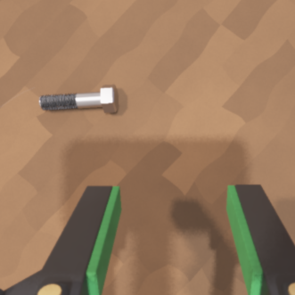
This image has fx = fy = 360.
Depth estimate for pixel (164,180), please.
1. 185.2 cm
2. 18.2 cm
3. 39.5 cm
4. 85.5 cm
2.

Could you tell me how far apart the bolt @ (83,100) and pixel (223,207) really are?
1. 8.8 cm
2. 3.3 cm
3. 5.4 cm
1.

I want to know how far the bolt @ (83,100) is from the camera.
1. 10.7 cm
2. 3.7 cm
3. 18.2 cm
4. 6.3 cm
3.

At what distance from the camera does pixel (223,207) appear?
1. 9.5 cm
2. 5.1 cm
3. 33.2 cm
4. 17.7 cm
4.

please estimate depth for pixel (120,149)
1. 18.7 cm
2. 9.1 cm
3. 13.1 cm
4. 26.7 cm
1.

